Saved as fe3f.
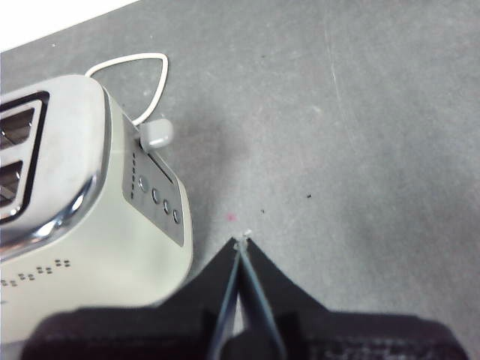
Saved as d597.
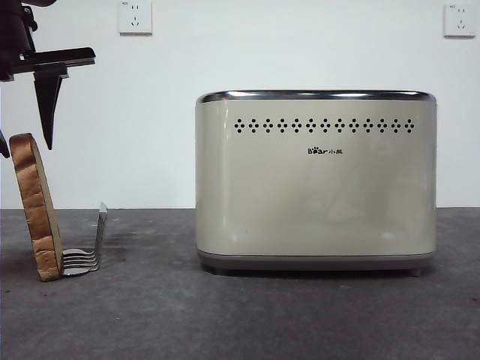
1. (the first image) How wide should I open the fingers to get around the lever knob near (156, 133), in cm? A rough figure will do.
3 cm.
